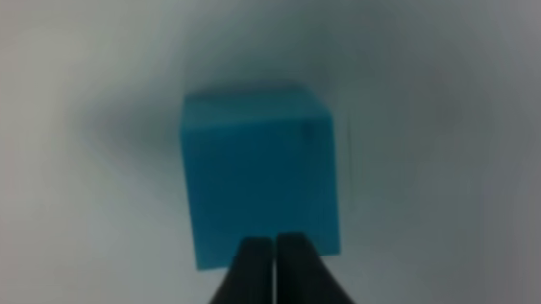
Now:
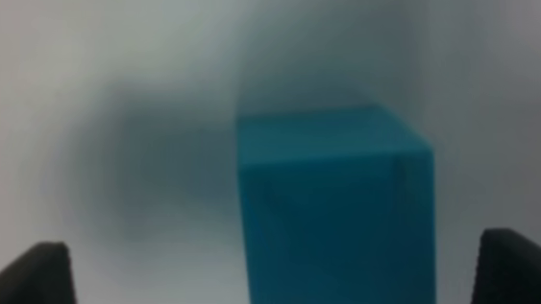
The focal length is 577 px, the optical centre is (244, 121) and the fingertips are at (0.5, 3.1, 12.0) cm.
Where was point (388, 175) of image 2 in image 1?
[297, 136]
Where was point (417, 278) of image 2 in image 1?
[324, 212]
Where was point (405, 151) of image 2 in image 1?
[311, 117]
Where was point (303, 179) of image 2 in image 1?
[232, 139]
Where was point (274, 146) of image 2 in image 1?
[211, 115]
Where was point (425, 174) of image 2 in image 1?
[328, 132]
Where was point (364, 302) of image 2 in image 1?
[283, 233]
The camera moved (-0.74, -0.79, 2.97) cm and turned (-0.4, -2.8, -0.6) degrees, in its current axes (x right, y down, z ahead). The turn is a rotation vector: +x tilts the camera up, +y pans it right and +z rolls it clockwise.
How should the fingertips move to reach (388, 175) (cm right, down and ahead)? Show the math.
In image 1: (297, 136)
Lens distortion: small
With the camera's turn undone = (297, 136) rotated by (0.4, 2.8, 0.6) degrees = (325, 133)
Parallax in x = 325 - 388 = -63 px
Pixels from centre = 325 - 244 = 81 px
Depth = (focal length × move right - pixels from centre × move ahead) / parallax = (577 × (-0.74) - 81 × 2.97) / (-63) = (-426.98 - 240.57) / (-63) = -667.55 / (-63) = 10.6 cm
Right of the camera = (x - centre x) × depth / focal length = (388 - 244) × 10.6 / 577 = 2.6 cm
Down from the camera = (y - centre y) × depth / focal length = (175 - 121) × 10.6 / 577 = 1.0 cm
From the fingertips = (right, down, depth) - fingertips = (2.6, 1.0, 10.6) - (0.5, 3.1, 12.0) = (2.1, -2.1, -1.4) cm
Would the fingertips close on that exact spot? no
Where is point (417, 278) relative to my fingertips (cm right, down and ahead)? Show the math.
In image 1: (324, 212)
Lens distortion: small
With the camera's turn undone = (324, 212) rotated by (0.4, 2.8, 0.6) degrees = (352, 210)
Parallax in y = 210 - 278 = -68 px
Pixels from centre = 210 - 121 = 89 px
Depth = (focal length × move down - pixels from centre × move ahead) / parallax = (577 × (-0.79) - 89 × 2.97) / (-68) = (-455.83 - 264.33) / (-68) = -720.16 / (-68) = 10.6 cm
Right of the camera = (x - centre x) × depth / focal length = (417 - 244) × 10.6 / 577 = 3.2 cm
Down from the camera = (y - centre y) × depth / focal length = (278 - 121) × 10.6 / 577 = 2.9 cm
From the fingertips = (right, down, depth) - fingertips = (3.2, 2.9, 10.6) - (0.5, 3.1, 12.0) = (2.7, -0.2, -1.4) cm
Would the fingertips close on that exact spot? maybe
